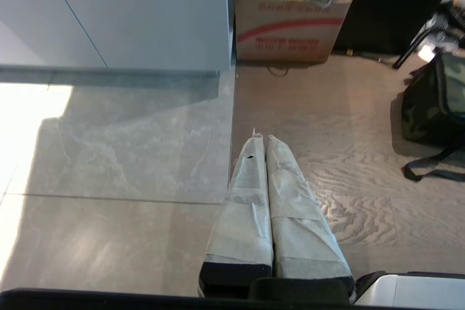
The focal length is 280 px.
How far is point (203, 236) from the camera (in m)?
0.693
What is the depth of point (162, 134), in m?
0.805
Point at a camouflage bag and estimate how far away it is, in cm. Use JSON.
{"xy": [458, 95], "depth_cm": 65.7}
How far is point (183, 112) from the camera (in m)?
0.836
